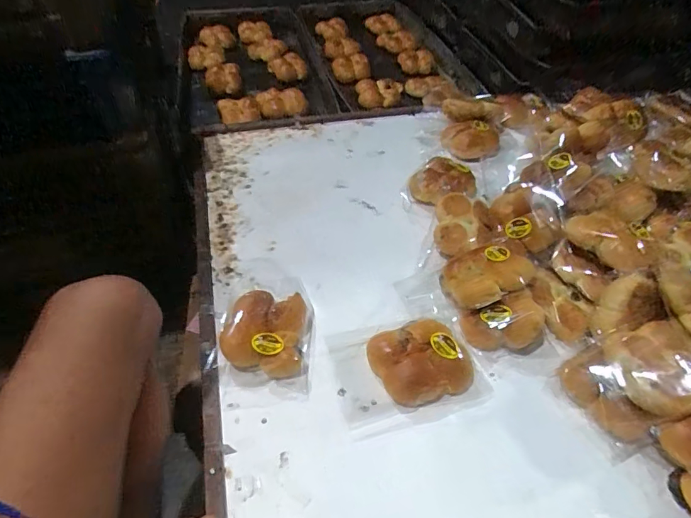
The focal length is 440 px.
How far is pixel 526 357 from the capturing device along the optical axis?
0.617 m

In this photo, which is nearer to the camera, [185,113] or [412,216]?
[412,216]

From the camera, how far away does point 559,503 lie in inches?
19.38

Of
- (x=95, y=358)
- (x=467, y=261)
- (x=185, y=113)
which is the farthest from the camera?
(x=185, y=113)

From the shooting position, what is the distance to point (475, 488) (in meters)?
0.503

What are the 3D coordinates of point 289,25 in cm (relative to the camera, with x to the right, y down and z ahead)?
(-18.2, -75.6, 142.7)

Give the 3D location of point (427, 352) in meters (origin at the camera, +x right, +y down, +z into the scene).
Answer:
(0.105, 0.120, 0.566)

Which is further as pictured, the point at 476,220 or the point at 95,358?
the point at 476,220

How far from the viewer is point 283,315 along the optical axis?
1.999ft

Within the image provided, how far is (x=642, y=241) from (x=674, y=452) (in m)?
0.263

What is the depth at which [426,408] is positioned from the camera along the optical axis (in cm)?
55.8

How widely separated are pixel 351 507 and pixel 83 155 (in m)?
0.667

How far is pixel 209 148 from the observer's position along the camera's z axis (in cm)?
89.7

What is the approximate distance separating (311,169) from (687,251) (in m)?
0.636

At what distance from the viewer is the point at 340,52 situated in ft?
4.695

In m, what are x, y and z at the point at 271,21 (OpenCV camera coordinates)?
(-0.241, -0.772, 1.430)

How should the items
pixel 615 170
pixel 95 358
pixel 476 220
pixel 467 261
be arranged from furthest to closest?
pixel 615 170
pixel 476 220
pixel 467 261
pixel 95 358

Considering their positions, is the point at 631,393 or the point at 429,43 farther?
the point at 429,43

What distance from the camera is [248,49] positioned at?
4.712 ft

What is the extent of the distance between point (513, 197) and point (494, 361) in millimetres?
278

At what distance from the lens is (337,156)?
91.0 centimetres

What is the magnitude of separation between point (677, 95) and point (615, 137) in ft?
0.902

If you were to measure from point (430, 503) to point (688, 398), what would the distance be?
30.9cm
